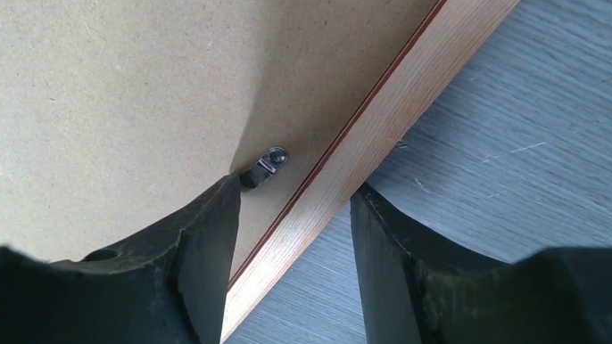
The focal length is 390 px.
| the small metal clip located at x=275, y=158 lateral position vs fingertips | 0.7 cm left |
